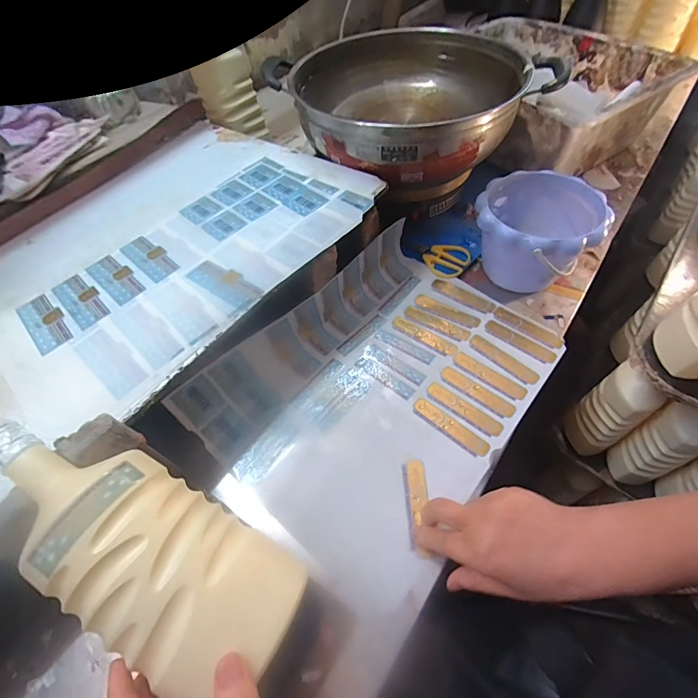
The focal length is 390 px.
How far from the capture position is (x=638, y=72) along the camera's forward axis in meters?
0.704

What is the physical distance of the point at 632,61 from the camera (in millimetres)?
702

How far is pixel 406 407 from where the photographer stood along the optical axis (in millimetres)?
460

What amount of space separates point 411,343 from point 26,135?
717 millimetres

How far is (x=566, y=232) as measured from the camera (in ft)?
1.722

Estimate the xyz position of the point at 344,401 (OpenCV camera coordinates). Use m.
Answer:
(-0.005, 0.064, 0.467)

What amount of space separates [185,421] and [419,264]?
0.395 meters

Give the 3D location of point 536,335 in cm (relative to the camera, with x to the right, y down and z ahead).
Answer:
(24.8, -1.8, 51.2)

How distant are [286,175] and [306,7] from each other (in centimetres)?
80.7

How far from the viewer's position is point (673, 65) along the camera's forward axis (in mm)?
662

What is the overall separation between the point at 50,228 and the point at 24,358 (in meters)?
0.231

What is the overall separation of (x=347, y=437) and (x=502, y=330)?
0.258m

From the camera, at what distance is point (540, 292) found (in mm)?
552

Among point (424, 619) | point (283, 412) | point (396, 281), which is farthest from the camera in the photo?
point (396, 281)

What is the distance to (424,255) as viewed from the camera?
23.65 inches

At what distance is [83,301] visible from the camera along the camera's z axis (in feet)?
1.411

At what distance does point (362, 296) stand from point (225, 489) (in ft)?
1.014

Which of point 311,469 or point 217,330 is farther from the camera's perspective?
point 311,469

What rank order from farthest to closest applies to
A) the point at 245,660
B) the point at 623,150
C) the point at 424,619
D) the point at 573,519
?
the point at 623,150 > the point at 424,619 > the point at 573,519 > the point at 245,660

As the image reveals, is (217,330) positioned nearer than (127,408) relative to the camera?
No

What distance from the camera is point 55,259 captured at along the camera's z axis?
48.4 cm

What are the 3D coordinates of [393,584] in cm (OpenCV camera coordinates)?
(4.1, 21.8, 35.6)

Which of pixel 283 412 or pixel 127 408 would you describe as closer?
pixel 127 408
